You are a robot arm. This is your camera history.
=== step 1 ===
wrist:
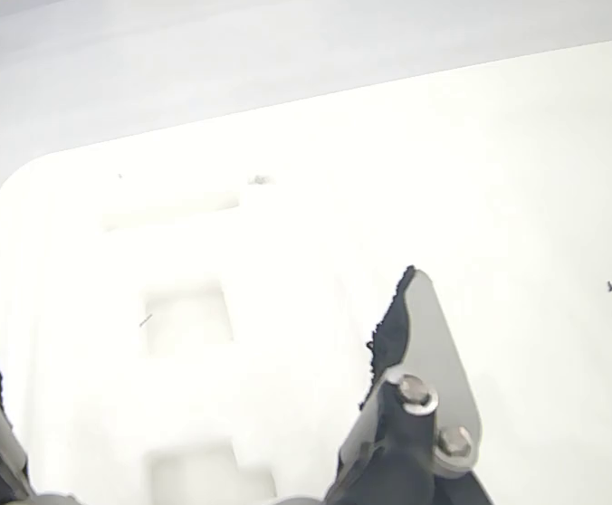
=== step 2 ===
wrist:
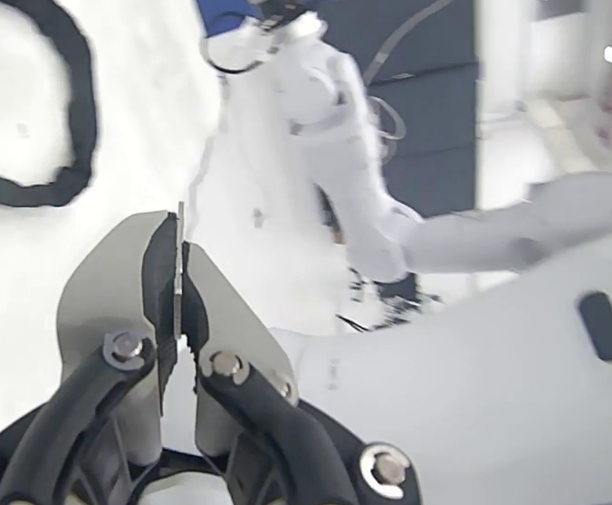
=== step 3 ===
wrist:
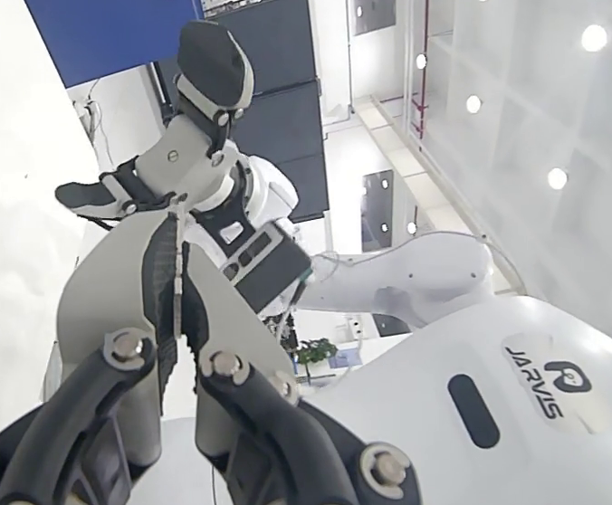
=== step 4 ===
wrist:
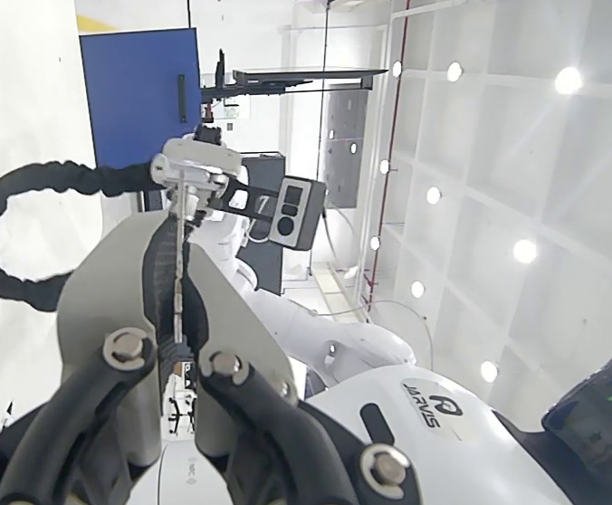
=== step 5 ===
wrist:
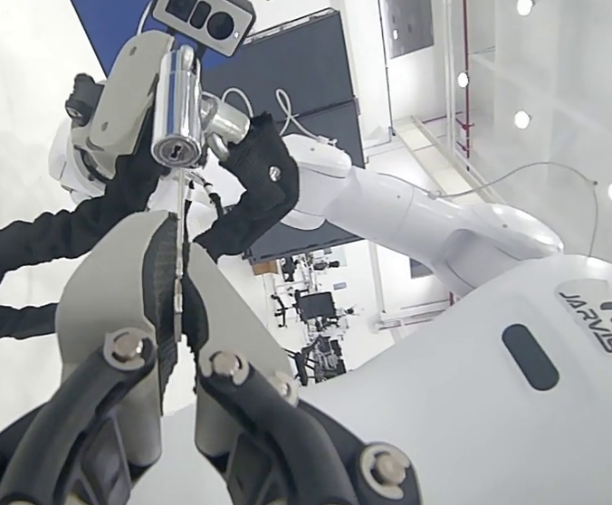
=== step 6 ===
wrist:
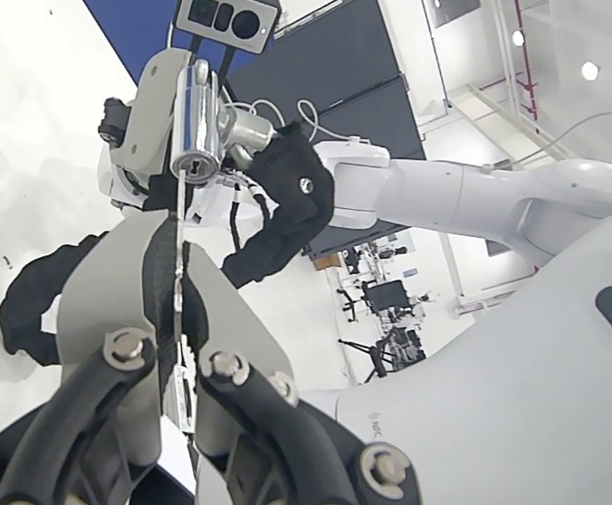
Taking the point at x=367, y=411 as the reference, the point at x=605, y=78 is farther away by 512 cm.
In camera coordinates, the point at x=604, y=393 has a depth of 38 cm.
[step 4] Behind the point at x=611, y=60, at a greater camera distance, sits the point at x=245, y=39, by 237 cm.
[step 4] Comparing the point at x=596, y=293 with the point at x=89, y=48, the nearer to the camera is the point at x=89, y=48.
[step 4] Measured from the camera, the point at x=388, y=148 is 722 cm away.
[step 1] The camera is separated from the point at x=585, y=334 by 28 cm.
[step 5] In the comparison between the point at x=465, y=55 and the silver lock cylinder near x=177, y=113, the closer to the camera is the silver lock cylinder near x=177, y=113.
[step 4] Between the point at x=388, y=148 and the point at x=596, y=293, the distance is 356 cm.
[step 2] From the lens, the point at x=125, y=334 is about 8 cm away.
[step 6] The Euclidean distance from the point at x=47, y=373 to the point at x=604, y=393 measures 43 cm.
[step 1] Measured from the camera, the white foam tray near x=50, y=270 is 23 cm away.
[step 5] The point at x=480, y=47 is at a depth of 642 cm.
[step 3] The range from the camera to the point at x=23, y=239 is 43 cm.
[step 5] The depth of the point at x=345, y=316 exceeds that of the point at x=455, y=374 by 562 cm.
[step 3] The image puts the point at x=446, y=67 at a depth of 642 cm.
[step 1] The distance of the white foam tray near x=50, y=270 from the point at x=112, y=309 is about 5 cm.
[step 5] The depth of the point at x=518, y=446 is 40 cm.
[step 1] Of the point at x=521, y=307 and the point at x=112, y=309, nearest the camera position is the point at x=112, y=309.
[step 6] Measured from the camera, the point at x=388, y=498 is 7 cm away.
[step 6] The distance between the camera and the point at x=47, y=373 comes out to 30 cm.
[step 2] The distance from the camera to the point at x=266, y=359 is 10 cm.
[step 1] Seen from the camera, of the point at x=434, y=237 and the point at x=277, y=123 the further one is the point at x=277, y=123.
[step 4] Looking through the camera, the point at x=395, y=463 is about 8 cm away.
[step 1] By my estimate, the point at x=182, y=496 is 18 cm from the camera.
